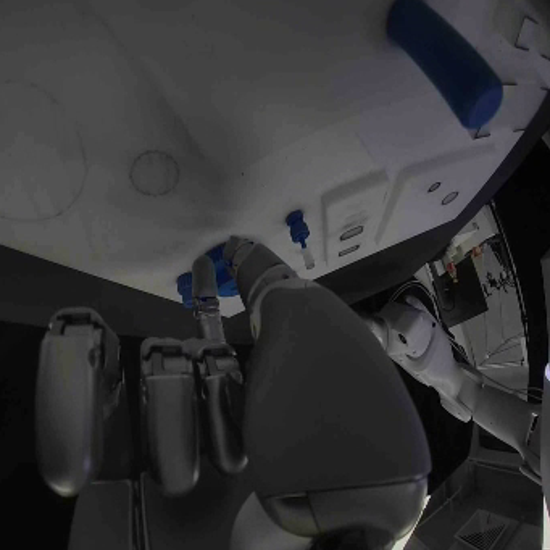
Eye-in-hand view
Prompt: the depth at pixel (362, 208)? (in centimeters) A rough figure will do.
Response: 17

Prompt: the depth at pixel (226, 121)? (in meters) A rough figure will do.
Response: 0.07

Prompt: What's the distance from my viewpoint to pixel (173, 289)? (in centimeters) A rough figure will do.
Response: 19

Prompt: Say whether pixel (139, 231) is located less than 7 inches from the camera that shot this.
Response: Yes

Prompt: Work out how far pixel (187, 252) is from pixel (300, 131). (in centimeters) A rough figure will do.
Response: 11

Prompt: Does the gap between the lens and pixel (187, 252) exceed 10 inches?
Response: No

